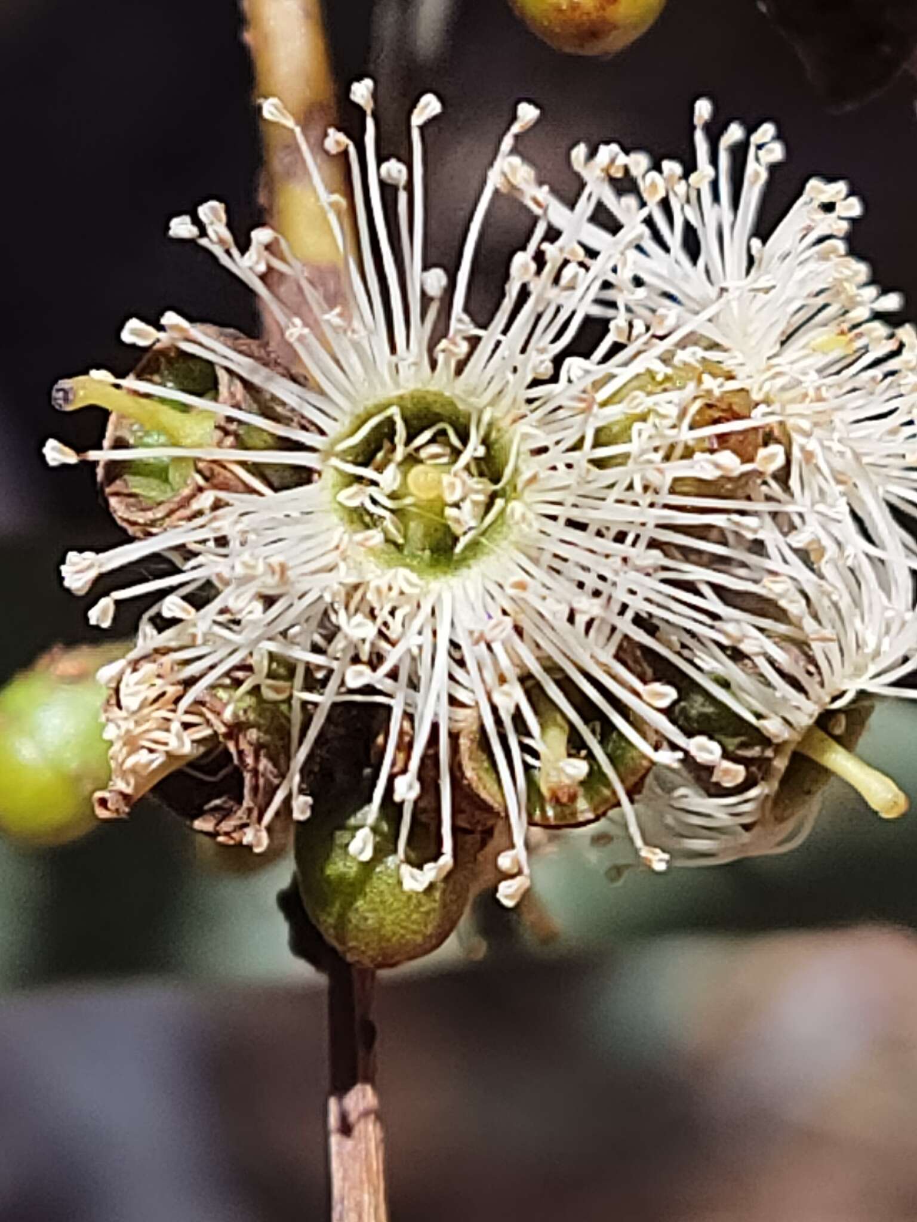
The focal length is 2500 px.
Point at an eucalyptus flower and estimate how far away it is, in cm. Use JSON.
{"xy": [395, 527], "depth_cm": 6.2}
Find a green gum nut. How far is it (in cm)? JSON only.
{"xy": [378, 888], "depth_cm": 6.3}
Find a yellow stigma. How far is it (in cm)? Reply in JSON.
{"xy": [136, 410], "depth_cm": 6.1}
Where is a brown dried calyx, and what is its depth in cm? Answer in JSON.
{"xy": [188, 477], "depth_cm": 6.2}
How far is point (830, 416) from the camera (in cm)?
6.3
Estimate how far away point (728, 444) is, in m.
0.06
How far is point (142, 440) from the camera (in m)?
0.06
